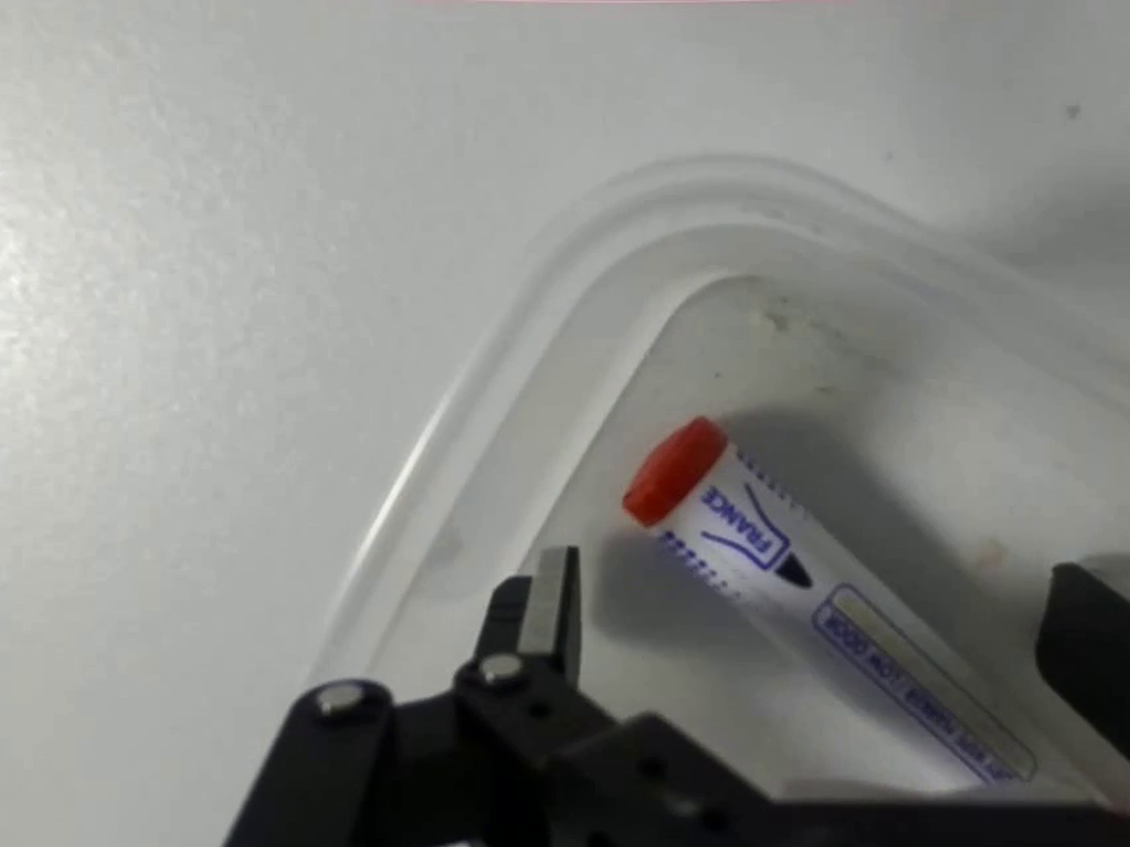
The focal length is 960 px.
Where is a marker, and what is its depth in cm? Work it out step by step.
Pixel: (705, 498)
Edges: (818, 661), (887, 589)
Apparent span = sqrt((887 - 818)^2 + (661 - 589)^2) = 100 px
Real span ≈ 1.7 cm
Depth = focal length * real span / apparent span = 960 * 1.7 / 100 = 16.3 cm
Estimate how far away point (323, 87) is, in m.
0.16
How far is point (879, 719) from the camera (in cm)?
16.5
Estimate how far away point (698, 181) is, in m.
0.15
